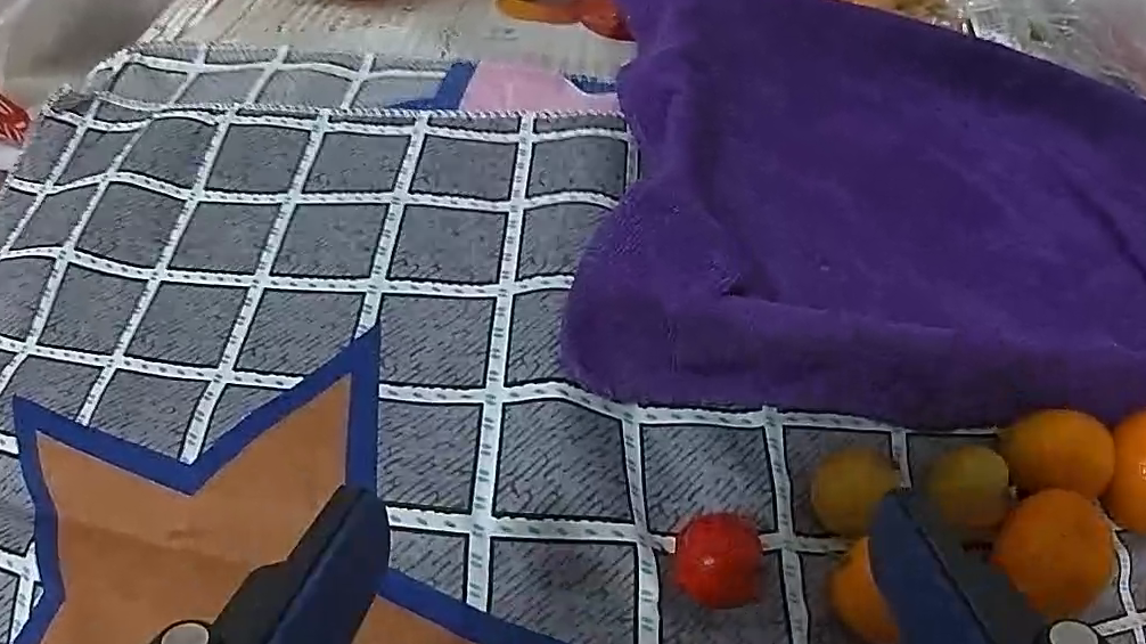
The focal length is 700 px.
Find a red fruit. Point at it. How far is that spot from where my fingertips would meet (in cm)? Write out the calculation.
Where the fingertips would meet: pixel (629, 491), depth ≈ 13.1 cm
Red fruit: pixel (718, 557), depth ≈ 15.9 cm
Ahead = object depth - fingertip depth = 15.9 - 13.1 = 2.8 cm
Right of the fingertips ≈ 2.1 cm
Down from the fingertips ≈ 2.4 cm
Total distance = √(ahead² + right² + down²) = √(2.8² + 2.1² + 2.4²) = 4.2 cm
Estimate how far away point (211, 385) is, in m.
0.181
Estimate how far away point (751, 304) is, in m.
0.181
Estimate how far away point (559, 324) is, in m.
0.196
